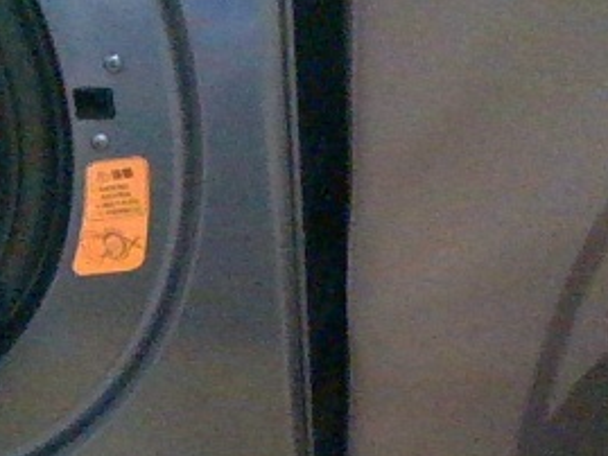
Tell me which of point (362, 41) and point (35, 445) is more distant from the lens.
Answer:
point (35, 445)
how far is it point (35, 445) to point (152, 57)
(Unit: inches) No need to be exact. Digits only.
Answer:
10
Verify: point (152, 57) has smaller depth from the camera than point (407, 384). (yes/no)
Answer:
Yes
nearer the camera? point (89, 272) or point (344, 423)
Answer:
point (89, 272)
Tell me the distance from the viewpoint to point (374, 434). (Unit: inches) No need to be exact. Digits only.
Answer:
21
